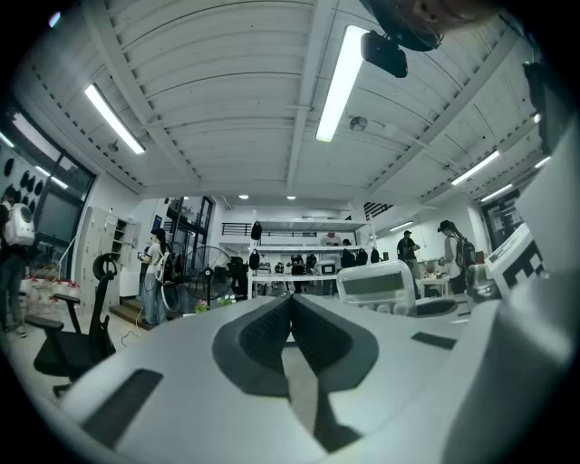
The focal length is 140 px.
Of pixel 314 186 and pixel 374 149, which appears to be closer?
pixel 374 149

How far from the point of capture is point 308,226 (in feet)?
7.539

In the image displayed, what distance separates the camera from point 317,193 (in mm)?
2819

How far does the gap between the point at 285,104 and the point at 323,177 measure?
160.9 centimetres

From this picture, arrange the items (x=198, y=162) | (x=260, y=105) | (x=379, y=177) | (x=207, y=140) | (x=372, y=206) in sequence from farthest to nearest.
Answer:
1. (x=372, y=206)
2. (x=379, y=177)
3. (x=198, y=162)
4. (x=207, y=140)
5. (x=260, y=105)

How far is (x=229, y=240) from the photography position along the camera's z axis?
696.4 centimetres

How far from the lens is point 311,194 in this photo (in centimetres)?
281.1

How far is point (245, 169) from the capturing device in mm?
2369

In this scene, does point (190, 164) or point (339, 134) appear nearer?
point (339, 134)

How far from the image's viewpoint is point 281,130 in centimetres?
159.2

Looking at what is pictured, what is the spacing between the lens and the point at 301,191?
9.132 feet

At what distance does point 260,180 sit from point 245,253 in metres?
5.725

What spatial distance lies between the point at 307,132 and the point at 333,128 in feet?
1.772

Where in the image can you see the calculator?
(376, 288)

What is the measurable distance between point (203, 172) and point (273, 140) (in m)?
1.560

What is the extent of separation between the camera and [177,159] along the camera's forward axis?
1.702 meters

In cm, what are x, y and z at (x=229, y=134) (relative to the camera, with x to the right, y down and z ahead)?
(-84.6, -132.9, 159.1)

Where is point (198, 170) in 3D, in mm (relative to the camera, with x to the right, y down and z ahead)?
(-1774, -1142, 2244)
